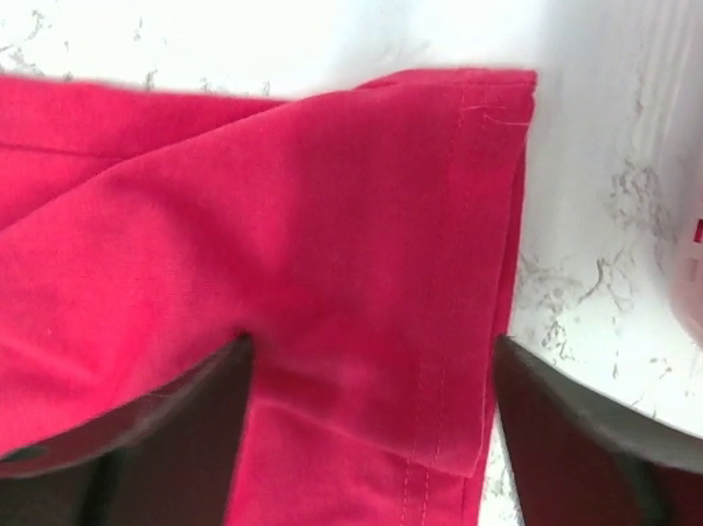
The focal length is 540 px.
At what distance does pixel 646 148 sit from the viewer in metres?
0.15

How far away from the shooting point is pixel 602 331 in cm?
16.3

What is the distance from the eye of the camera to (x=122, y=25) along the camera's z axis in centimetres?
14.8

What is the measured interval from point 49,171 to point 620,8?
0.17 m

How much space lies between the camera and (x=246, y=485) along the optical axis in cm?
16.7

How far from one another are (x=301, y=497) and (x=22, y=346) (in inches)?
3.68

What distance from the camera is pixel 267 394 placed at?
0.16 meters

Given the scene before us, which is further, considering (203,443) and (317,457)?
(317,457)

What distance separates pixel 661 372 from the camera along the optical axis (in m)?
0.17

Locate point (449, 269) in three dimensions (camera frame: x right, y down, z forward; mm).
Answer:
(28, 2, 154)

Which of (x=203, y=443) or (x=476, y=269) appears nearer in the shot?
(x=203, y=443)

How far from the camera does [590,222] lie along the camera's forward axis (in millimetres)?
157

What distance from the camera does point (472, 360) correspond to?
15.6 centimetres

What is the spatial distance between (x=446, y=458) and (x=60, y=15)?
16.5 centimetres

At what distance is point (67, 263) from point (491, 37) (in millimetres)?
133

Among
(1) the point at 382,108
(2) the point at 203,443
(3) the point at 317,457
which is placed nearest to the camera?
(2) the point at 203,443

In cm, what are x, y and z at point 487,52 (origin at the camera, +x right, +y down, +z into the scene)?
(3.8, -5.9, 15.0)

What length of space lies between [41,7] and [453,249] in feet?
0.42

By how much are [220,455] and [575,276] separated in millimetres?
113

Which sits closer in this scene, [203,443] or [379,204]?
[203,443]

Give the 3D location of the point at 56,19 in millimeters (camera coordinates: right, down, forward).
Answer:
(-79, -65, 147)

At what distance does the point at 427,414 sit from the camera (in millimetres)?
158

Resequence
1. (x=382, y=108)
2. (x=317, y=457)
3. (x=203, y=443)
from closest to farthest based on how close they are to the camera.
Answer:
(x=203, y=443) < (x=382, y=108) < (x=317, y=457)
